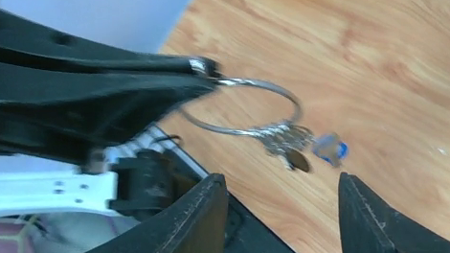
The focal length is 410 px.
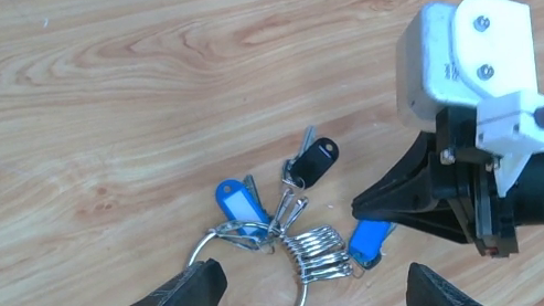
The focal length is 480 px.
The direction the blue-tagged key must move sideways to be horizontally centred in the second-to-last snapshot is left.
